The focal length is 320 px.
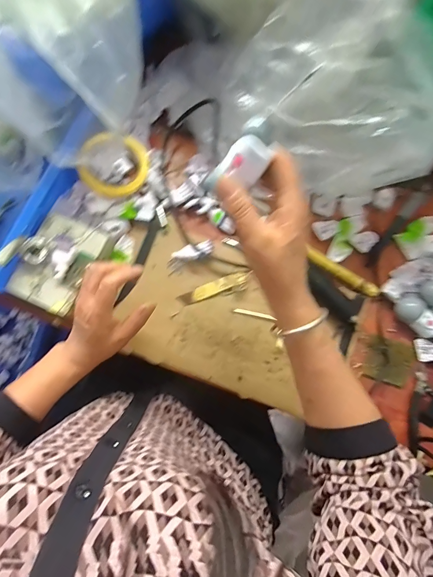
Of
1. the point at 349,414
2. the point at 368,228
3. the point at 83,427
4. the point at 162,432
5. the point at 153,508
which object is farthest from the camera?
the point at 368,228

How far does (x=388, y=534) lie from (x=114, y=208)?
1.582ft

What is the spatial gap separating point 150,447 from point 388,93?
0.419 metres

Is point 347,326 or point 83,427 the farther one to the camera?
point 347,326

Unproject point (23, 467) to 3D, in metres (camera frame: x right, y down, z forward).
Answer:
(-0.139, 0.129, 0.228)

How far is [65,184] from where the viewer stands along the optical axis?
17.96 inches

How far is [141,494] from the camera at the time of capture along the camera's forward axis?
0.210 meters

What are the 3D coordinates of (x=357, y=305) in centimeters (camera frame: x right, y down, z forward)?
(20.4, 2.5, 45.9)

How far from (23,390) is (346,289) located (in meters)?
0.438

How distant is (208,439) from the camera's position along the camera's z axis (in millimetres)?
455

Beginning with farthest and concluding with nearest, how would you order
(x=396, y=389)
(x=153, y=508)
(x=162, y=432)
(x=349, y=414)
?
(x=396, y=389) → (x=162, y=432) → (x=349, y=414) → (x=153, y=508)

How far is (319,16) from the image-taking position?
0.325m

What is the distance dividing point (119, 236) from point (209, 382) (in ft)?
0.826

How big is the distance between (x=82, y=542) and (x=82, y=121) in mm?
464

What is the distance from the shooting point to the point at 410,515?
253 mm

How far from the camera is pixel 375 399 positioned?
1.423 ft

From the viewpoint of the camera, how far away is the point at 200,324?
45.9 cm

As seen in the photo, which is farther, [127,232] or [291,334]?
[127,232]

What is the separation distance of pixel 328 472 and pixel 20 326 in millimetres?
731

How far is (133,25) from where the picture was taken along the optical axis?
0.335m

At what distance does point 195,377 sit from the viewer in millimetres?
440

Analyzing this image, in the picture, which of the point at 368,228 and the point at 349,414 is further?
the point at 368,228

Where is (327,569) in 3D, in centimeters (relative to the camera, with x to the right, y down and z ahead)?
(7.5, 19.0, 21.3)
